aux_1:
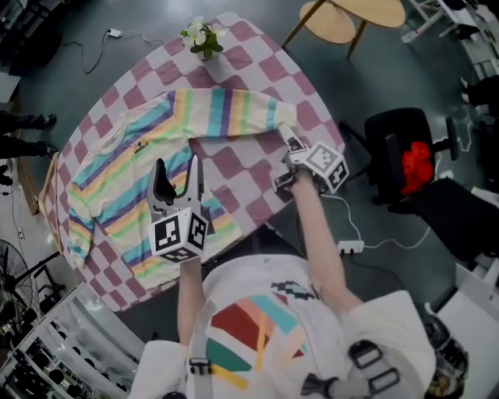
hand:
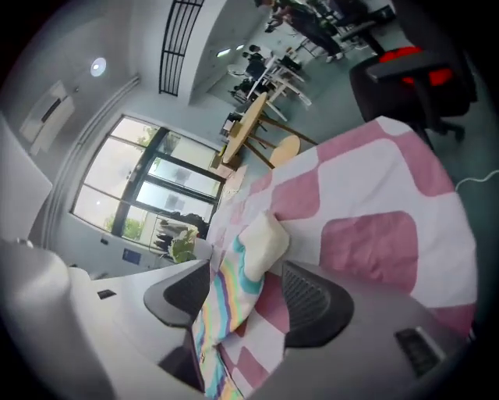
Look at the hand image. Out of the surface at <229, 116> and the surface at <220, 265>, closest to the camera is the surface at <220, 265>.
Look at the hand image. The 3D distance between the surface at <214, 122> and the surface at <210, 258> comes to 4.69 meters.
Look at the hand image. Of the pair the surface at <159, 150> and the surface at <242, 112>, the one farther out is the surface at <159, 150>.
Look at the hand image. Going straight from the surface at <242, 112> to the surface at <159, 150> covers 2.81 meters.
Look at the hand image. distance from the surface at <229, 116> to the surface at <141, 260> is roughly 4.60 meters
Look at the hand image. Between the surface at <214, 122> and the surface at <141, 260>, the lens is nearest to the surface at <141, 260>.
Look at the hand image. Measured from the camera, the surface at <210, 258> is 0.38 meters away.
